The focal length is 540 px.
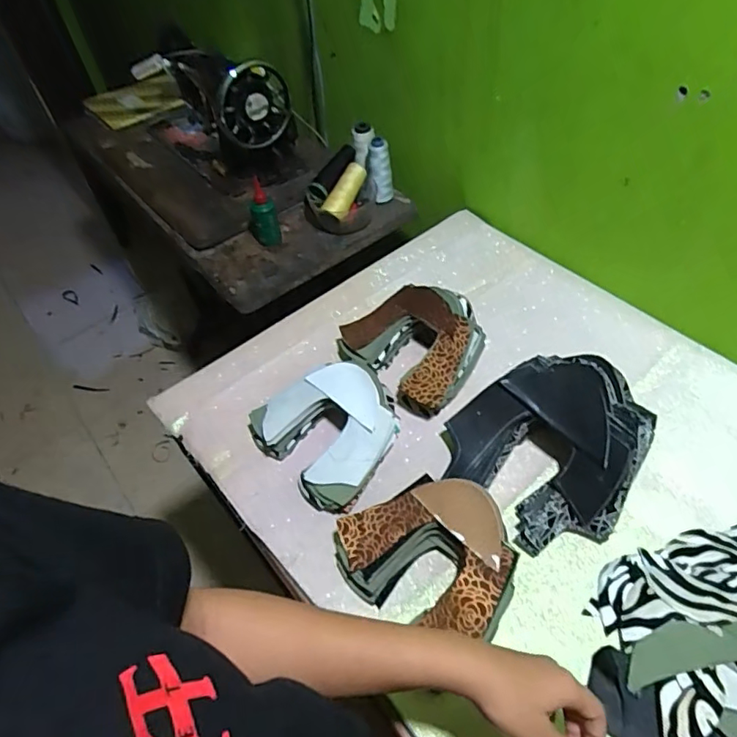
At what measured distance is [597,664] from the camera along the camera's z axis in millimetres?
485

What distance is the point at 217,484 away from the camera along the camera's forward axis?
0.649 m

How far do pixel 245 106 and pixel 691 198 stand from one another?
0.663m

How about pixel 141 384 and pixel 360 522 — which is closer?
pixel 360 522

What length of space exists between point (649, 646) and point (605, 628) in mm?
39

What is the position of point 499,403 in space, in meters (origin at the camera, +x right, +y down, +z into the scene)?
(0.151, 0.040, 0.616)

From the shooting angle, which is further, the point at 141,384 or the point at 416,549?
the point at 141,384

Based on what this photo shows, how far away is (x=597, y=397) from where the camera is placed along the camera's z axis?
1.867ft

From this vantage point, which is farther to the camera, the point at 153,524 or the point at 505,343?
the point at 505,343

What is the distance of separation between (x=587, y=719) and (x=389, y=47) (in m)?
0.974

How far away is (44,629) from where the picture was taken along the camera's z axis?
18.3cm

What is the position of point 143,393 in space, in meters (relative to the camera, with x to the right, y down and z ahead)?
(-0.691, 0.076, 1.660)

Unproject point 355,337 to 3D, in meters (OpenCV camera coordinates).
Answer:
(-0.017, -0.042, 0.733)

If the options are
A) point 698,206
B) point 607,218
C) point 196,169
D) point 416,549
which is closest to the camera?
point 416,549

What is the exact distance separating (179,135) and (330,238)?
43.6 cm

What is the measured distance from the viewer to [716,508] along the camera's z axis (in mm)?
570

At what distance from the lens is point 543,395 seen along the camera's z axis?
0.596m

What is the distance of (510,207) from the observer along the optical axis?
94.3cm

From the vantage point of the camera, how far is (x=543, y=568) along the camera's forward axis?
1.816 ft

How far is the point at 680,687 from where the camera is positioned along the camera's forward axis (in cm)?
45.9

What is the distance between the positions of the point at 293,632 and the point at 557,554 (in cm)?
31.3

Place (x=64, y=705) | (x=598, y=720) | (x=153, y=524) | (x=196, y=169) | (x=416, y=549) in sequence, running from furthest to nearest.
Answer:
(x=196, y=169)
(x=416, y=549)
(x=598, y=720)
(x=153, y=524)
(x=64, y=705)

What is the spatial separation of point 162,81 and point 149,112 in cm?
6.9
